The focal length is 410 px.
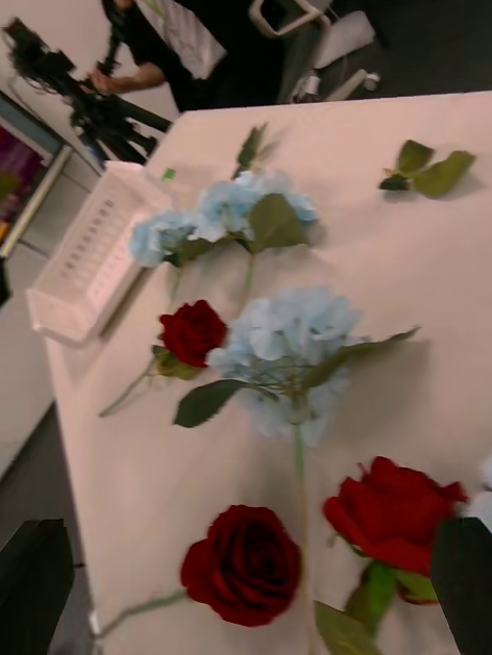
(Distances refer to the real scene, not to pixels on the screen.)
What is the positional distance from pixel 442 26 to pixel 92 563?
218.2 centimetres

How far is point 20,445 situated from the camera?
280.1cm

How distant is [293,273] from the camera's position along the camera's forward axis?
49.9 centimetres

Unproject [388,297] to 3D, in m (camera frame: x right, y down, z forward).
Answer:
(0.134, -0.029, 0.388)

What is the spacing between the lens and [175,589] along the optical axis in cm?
41.4

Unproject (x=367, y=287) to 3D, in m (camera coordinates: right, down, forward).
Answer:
(0.121, -0.040, 0.411)

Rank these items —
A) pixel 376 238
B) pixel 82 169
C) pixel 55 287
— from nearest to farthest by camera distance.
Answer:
1. pixel 376 238
2. pixel 55 287
3. pixel 82 169

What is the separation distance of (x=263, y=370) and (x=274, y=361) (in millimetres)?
22

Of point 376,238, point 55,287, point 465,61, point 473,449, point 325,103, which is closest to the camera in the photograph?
point 473,449

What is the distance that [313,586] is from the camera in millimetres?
319

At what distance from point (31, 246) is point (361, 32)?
2.070 meters

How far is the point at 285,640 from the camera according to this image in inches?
12.42

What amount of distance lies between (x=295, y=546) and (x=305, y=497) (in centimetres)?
4.1

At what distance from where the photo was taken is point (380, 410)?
1.128ft

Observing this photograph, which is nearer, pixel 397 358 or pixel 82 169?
pixel 397 358

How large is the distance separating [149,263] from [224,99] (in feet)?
3.498

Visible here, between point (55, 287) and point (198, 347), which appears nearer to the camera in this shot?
point (198, 347)

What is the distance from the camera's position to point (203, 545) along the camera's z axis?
330 millimetres

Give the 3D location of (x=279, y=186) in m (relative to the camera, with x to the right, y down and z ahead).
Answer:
(0.041, -0.171, 0.498)

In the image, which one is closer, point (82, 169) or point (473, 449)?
point (473, 449)

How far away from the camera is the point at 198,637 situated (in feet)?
1.216

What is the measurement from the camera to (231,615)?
1.005 feet

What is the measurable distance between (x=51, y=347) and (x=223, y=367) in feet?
2.608
